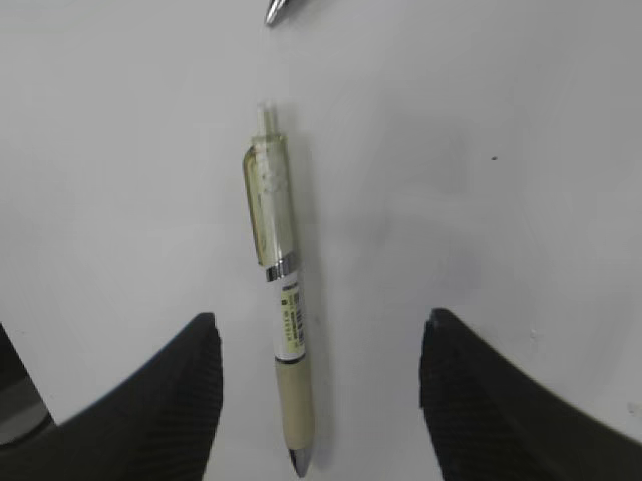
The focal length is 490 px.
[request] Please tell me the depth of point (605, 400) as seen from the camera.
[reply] approx. 17.7 cm
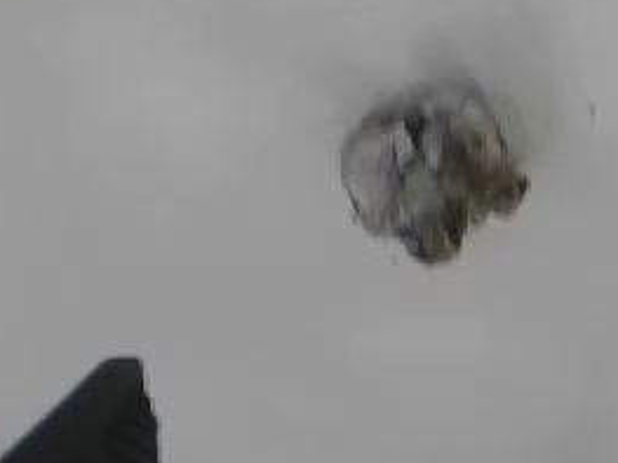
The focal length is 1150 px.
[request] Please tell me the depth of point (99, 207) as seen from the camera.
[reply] approx. 25.8 cm
